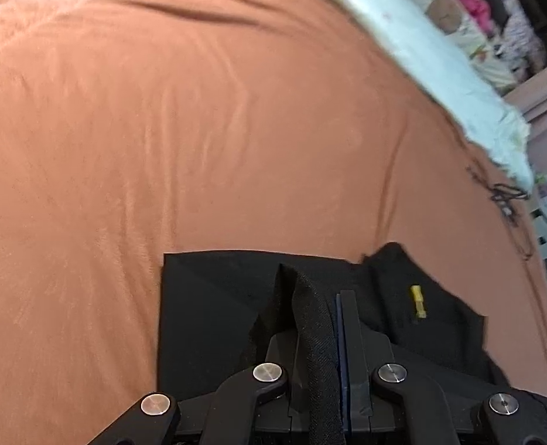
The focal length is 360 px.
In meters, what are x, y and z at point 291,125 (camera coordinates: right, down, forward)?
(0.022, -0.122, 0.440)

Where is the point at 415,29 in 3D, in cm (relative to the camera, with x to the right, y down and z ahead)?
(41.4, -58.3, 90.9)

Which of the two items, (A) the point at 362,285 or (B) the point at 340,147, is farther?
(B) the point at 340,147

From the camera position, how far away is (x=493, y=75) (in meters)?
1.362

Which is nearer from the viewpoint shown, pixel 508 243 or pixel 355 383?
pixel 355 383

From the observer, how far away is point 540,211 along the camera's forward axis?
134.0cm

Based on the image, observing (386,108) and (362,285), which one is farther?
(386,108)

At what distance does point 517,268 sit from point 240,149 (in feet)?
2.452

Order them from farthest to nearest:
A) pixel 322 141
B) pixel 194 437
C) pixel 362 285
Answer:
pixel 322 141 → pixel 362 285 → pixel 194 437

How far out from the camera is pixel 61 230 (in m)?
0.223

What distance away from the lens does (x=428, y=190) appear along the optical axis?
589 millimetres

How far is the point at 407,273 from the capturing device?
1.329ft

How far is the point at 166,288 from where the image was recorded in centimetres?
25.1

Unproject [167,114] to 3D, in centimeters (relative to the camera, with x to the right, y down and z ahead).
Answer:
(-10.5, -10.2, 32.7)

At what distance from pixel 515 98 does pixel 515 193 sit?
29.96 inches

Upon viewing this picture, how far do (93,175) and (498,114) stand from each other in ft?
4.276

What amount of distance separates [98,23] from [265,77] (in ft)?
0.754

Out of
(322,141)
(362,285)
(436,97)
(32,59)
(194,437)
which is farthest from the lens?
(436,97)

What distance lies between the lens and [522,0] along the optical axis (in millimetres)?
1558

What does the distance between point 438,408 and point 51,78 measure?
1.136 ft

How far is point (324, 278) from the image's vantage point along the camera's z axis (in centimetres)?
32.6

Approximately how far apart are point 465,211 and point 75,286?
2.249 feet

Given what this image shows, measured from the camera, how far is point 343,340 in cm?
9.3
